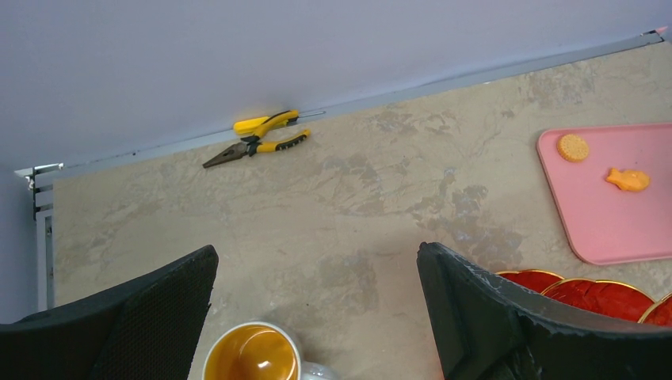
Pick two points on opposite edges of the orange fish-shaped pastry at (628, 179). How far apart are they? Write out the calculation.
True span ≈ 6.3 cm
Edges: (607, 177), (649, 182)
Apparent span = sqrt((649 - 607)^2 + (182 - 177)^2) = 42 px
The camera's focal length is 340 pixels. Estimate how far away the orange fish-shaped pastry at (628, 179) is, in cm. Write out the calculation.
Depth = focal length * true span / apparent span = 340 * 6.3 / 42 = 51.0 cm
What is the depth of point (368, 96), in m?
0.57
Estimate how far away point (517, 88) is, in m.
0.59
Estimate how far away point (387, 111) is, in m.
0.55
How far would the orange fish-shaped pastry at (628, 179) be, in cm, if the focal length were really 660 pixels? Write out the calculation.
Depth = focal length * true span / apparent span = 660 * 6.3 / 42 = 99.0 cm
